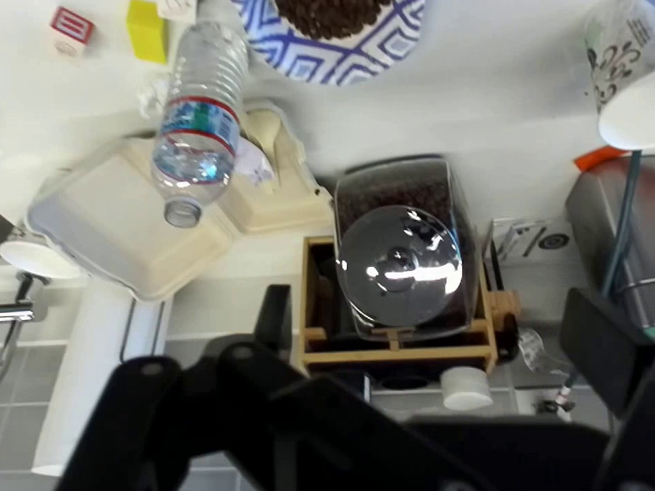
**Edge to edge, how wide is the bottle at (196, 143)?
a: 32 millimetres b: 18 millimetres c: 57 millimetres d: 101 millimetres**
c

**Guess how far the bottle at (196, 143) is from the lens.
a: 763 millimetres b: 374 millimetres c: 534 millimetres**
b

